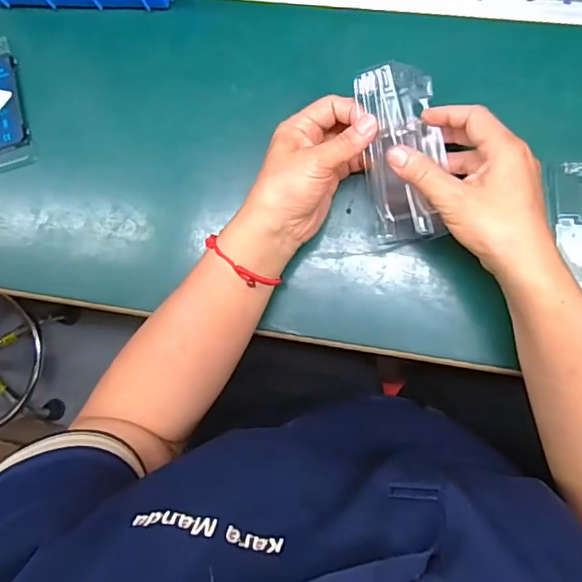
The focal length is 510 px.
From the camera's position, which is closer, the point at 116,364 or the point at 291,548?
the point at 291,548

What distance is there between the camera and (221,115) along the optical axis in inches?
17.53

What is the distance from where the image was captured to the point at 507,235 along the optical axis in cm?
32.7

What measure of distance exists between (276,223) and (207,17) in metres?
0.236

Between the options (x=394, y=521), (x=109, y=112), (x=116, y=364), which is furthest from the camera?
(x=109, y=112)

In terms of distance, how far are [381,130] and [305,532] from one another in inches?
9.90

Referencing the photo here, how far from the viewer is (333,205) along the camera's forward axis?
1.424ft

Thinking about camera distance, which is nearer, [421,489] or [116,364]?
[421,489]

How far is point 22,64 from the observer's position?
0.455 m

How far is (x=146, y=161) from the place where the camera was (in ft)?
1.491

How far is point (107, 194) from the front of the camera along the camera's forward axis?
45.5cm

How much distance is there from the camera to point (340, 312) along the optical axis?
434mm

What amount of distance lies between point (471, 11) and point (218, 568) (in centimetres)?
46.6

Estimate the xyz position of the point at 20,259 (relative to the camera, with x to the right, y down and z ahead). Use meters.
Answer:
(-0.249, -0.030, 0.464)

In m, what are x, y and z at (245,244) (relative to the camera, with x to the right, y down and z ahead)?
(-0.033, -0.035, 0.365)

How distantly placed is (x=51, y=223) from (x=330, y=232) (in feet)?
0.833

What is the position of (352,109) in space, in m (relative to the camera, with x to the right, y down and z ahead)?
(0.045, -0.134, 0.361)

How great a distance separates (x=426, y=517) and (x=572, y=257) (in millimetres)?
263

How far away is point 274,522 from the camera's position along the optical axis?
259 millimetres

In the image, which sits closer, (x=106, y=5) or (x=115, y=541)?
(x=115, y=541)

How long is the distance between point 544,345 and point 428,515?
0.147 meters

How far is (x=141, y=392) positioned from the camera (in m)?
0.397

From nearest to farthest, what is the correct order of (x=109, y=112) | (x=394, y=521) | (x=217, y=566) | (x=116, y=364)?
(x=217, y=566) → (x=394, y=521) → (x=116, y=364) → (x=109, y=112)
